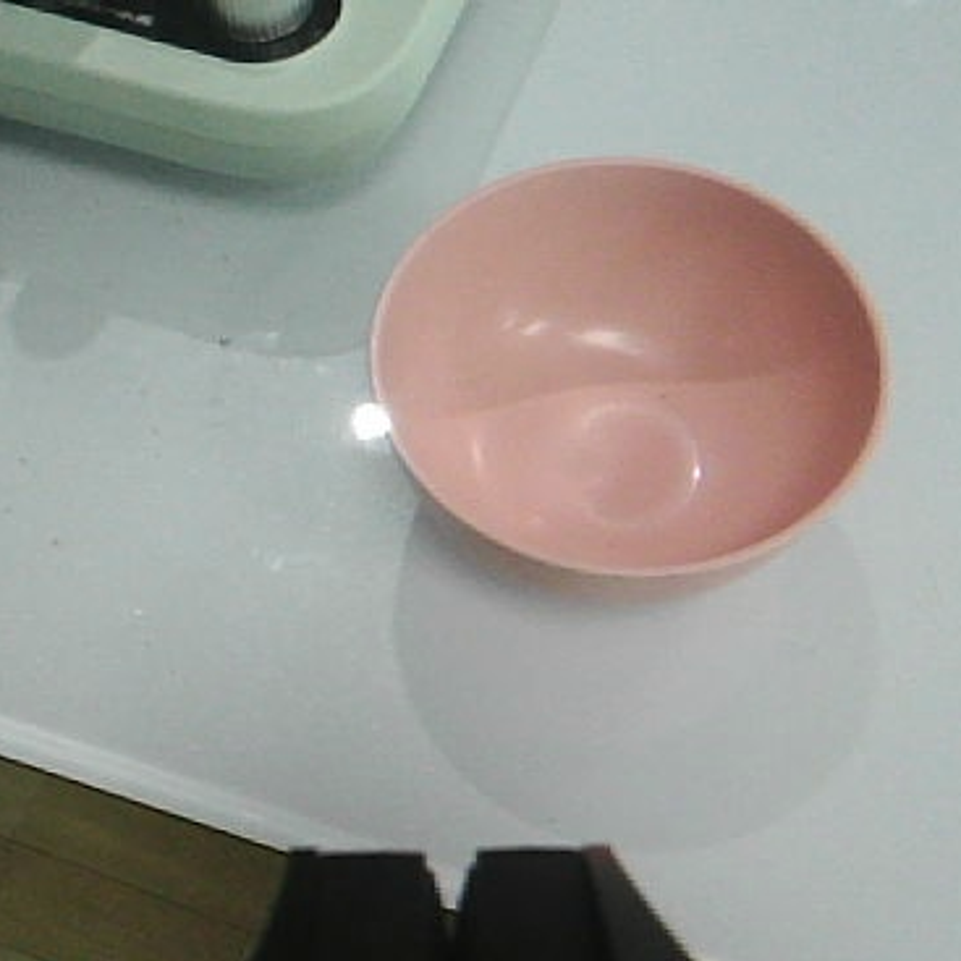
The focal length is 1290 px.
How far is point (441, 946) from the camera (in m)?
0.10
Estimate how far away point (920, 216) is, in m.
0.44
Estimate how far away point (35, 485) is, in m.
0.39
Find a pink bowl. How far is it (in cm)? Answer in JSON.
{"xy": [629, 360], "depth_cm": 39.4}
